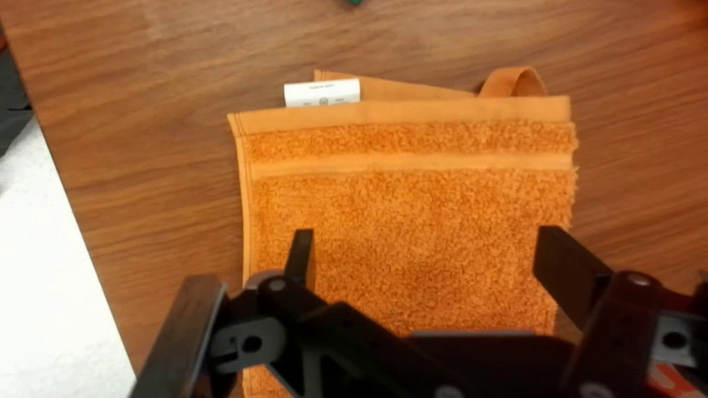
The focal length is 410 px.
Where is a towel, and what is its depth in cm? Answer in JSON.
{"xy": [423, 181], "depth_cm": 22.0}
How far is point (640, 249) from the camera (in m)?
0.25
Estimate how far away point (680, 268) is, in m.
0.25
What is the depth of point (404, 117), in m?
0.21
